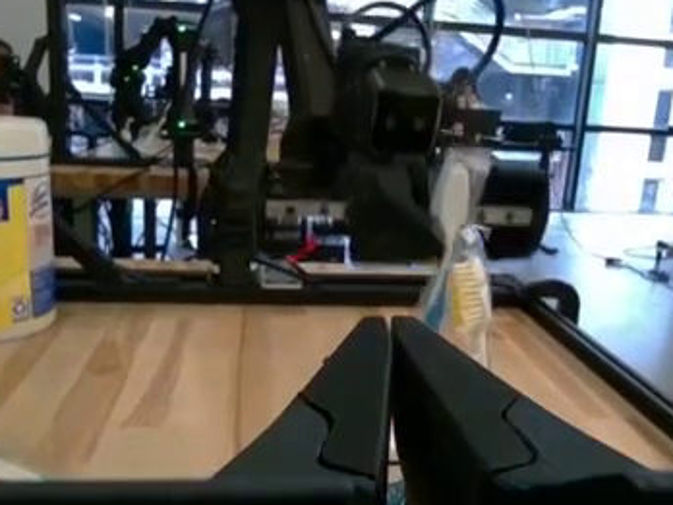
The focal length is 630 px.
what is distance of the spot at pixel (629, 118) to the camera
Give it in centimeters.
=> About 491.7 cm
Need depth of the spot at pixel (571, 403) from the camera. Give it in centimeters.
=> About 56.2 cm
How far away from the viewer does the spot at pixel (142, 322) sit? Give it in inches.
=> About 27.0 in
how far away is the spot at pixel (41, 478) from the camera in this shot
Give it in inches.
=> About 16.3 in
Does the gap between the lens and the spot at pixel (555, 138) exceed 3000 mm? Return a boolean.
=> True
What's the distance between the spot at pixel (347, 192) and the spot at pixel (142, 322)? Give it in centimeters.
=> About 38.8 cm
